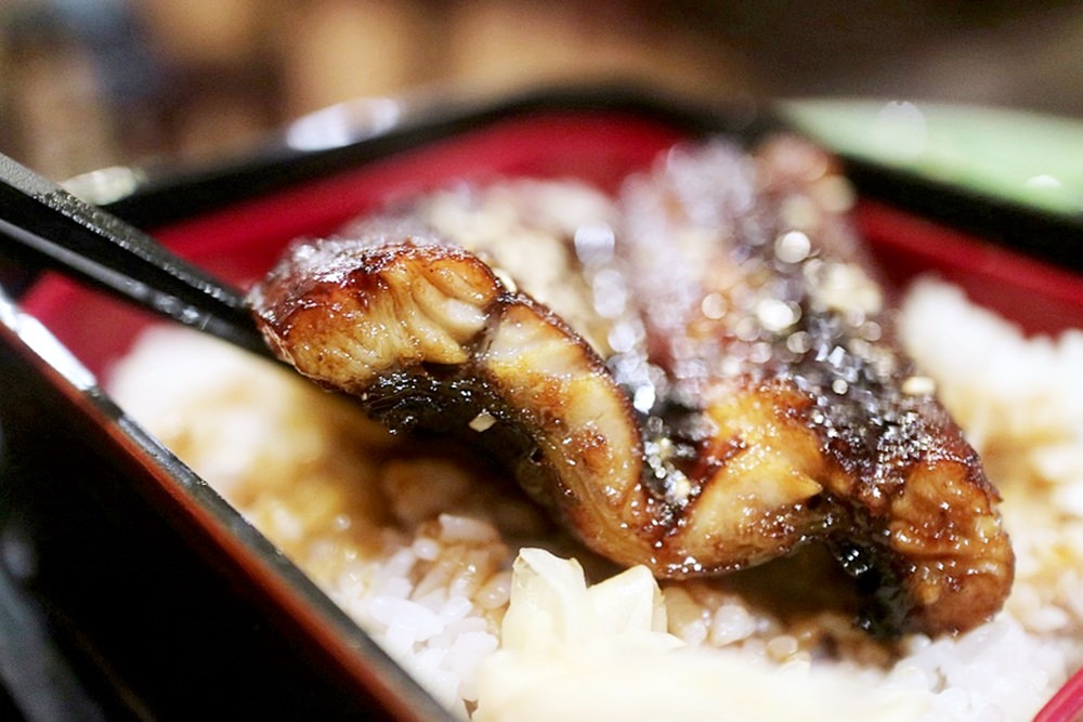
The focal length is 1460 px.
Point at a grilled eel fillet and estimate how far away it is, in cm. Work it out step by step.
Pixel: (673, 382)
Endpoints: (288, 252), (997, 496)
Apparent span = √((997 - 288)² + (496 - 252)²) = 750 px
Actual span ≈ 7.5 cm
Distance from the camera = focal length · actual span / apparent span = 1460 · 7.5 / 750 = 14.6 cm
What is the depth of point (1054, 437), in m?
0.182
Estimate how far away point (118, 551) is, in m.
0.154
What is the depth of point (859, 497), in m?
0.144
